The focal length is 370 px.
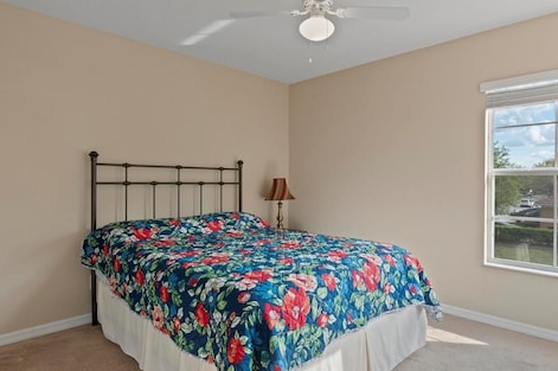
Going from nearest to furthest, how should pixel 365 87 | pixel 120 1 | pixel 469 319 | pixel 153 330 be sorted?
pixel 153 330, pixel 120 1, pixel 469 319, pixel 365 87

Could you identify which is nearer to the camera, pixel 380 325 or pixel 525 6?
pixel 380 325

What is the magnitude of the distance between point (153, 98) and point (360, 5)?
6.76 feet

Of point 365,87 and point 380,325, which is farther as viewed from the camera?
point 365,87

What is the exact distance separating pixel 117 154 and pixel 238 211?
1.47 meters

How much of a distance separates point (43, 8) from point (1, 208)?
5.06 feet

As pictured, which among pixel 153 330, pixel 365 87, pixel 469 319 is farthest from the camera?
pixel 365 87

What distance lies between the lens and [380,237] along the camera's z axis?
3.96 metres

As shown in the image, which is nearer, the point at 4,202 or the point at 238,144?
the point at 4,202

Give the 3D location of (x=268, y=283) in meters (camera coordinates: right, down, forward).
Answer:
(-0.05, 0.48, 1.83)

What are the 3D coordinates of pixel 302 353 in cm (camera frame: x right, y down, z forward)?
(11, 80, 177)

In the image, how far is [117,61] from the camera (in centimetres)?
337

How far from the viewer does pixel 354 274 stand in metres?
2.17

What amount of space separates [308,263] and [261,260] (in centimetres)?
30

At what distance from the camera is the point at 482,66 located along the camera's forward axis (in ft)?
10.6

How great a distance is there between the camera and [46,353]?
263cm

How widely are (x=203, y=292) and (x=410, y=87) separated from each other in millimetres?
2910

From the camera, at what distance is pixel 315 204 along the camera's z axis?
182 inches

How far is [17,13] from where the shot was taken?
2841mm

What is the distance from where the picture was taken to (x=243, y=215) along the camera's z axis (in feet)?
12.8

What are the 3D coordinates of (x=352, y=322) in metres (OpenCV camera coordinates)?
(0.41, 0.77, 2.08)

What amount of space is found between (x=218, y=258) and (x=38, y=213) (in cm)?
169

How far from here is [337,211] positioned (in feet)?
14.3
